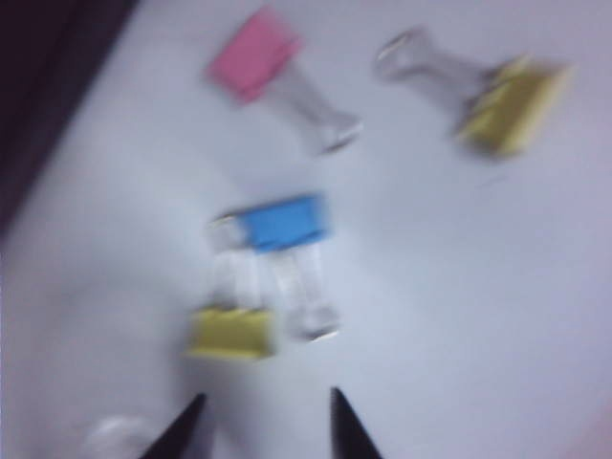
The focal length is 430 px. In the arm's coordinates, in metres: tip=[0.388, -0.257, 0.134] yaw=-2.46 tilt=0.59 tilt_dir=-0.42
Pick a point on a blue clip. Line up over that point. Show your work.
Blue clip: at (290, 224)
Going straight down, the gripper lands at: (331, 346)
Gap right in the picture ≈ -0.012 m
Gap up in the picture ≈ 0.041 m
Picture right, in the arm's axes = (cos(yaw), sin(yaw)) = (cos(-2.46), sin(-2.46)) = (-0.777, -0.630)
Picture up, in the arm's axes = (-sin(yaw), cos(yaw)) = (0.630, -0.777)
Move = gap right · picture right + gap up · picture up = -0.012 · (-0.777, -0.630) + 0.041 · (0.630, -0.777) = (0.035, -0.024) m
Target = tip + move = (0.388, -0.257) + (0.035, -0.024) = (0.423, -0.281) m
Length of the move = √(0.035² + (-0.024)²) = 0.042 m
Lined up before the move (within 0.02 m)? 0.042 ≥ 0.02, so no
